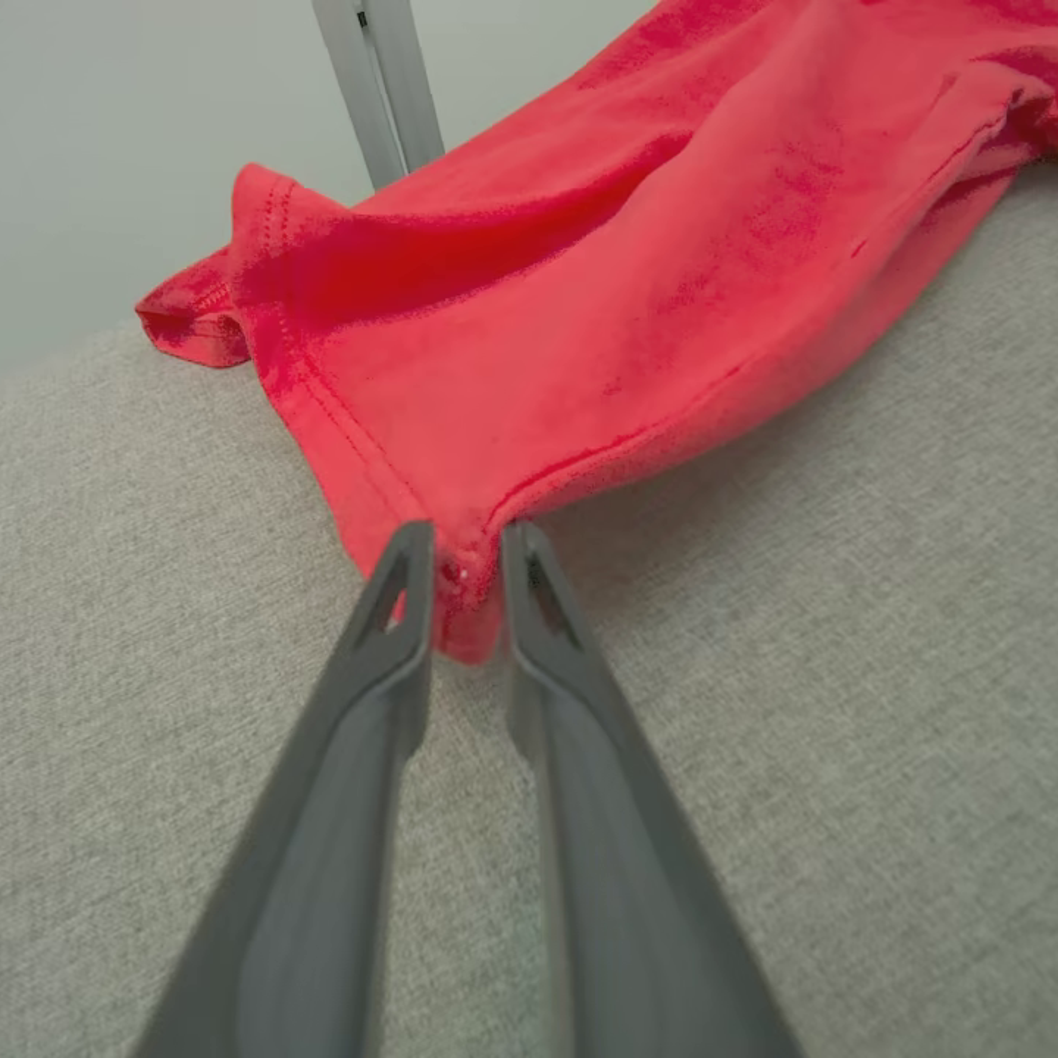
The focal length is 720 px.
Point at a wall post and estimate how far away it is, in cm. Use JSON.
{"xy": [381, 87], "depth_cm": 60.7}
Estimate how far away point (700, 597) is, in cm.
15.5
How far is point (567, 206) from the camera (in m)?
0.234
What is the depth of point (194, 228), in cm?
61.5
